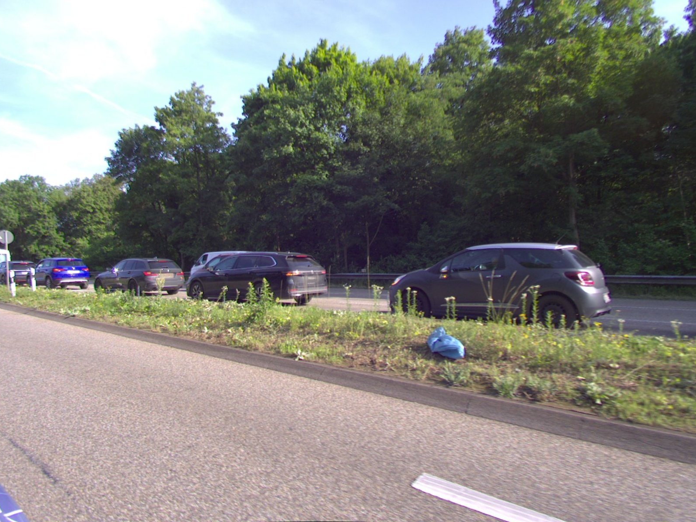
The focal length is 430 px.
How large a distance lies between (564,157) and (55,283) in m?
23.8

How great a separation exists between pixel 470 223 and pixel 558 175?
472cm

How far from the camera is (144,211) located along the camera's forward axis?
39.1 metres

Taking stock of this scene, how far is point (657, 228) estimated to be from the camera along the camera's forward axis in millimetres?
19195

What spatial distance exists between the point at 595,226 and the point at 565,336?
1819 centimetres

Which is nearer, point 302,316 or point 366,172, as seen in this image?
point 302,316

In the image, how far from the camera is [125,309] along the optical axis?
11.1 m

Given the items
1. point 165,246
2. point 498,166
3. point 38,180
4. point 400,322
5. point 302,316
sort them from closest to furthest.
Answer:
1. point 400,322
2. point 302,316
3. point 498,166
4. point 165,246
5. point 38,180

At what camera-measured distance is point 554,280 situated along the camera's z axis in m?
7.05

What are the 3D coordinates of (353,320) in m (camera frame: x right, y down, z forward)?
(0.07, 0.98, 7.32)

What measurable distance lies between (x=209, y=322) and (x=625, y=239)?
63.1 feet

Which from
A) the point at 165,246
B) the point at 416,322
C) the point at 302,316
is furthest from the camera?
the point at 165,246

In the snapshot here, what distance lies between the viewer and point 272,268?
11166mm

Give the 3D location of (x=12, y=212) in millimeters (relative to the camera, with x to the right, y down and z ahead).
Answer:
(-52018, -7303, 64270)

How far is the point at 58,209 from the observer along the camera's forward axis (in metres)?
65.0

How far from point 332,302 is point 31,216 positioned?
7002cm

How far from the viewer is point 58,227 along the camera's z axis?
2458 inches

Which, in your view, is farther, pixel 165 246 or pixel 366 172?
pixel 165 246

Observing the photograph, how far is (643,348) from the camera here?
494 cm

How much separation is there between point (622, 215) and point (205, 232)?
99.3 feet

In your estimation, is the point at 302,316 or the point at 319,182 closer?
the point at 302,316

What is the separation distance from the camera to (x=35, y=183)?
6738 cm

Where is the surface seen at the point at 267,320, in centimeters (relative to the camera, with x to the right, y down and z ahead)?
(-158, 113, 843)
